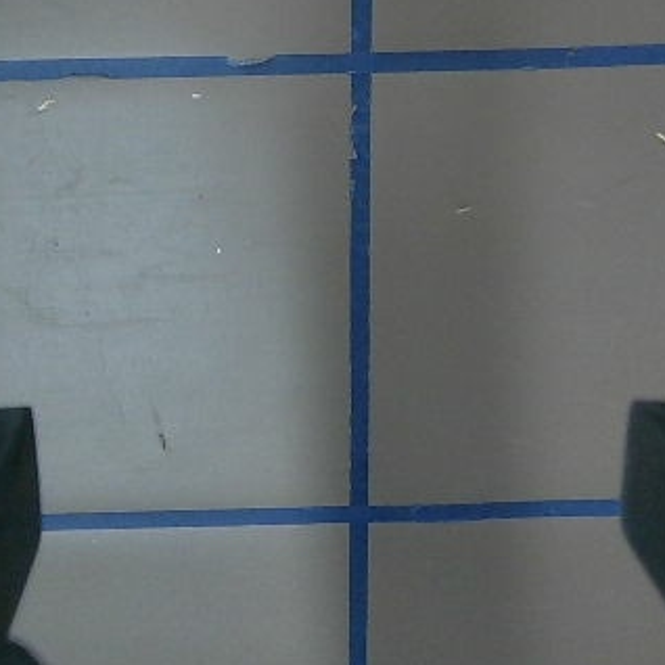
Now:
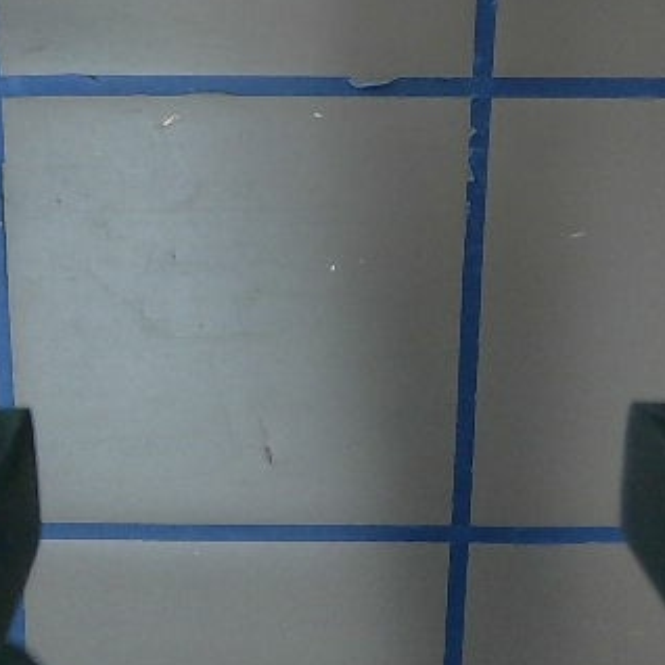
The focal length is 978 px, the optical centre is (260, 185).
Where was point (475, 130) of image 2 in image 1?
[356, 107]
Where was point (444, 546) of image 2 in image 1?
[343, 527]
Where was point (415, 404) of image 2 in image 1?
[308, 386]
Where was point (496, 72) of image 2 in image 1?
[375, 47]
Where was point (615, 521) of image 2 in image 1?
[515, 497]
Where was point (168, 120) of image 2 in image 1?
[43, 105]
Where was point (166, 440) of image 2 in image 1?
[58, 429]
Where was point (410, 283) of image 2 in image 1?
[298, 263]
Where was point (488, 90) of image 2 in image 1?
[367, 66]
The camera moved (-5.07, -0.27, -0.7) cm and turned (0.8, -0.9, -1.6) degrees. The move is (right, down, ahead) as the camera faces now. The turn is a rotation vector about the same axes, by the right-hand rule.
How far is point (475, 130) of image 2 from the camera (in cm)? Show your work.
Match in image 1: (356, 107)
Lens distortion: small
With the camera's turn undone = (356, 107) rotated by (-0.8, 0.9, 1.6) degrees = (373, 124)
Shift in x = 373 − 475 = -102 px
Pixels from centre = 373 − 260 = 113 px
Depth = (focal length × move right − pixels from centre × move ahead) / shift = (978 × (-5.07) − 113 × (-0.7)) / (-102) = (-4958.46 − (-79.1)) / (-102) = -4879.36 / (-102) = 47.8 cm
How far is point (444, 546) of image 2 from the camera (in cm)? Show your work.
Match in image 1: (343, 527)
Lens distortion: small
With the camera's turn undone = (343, 527) rotated by (-0.8, 0.9, 1.6) degrees = (349, 545)
Shift in x = 349 − 444 = -95 px
Pixels from centre = 349 − 260 = 89 px
Depth = (focal length × move right − pixels from centre × move ahead) / shift = (978 × (-5.07) − 89 × (-0.7)) / (-95) = (-4958.46 − (-62.3)) / (-95) = -4896.16 / (-95) = 51.5 cm
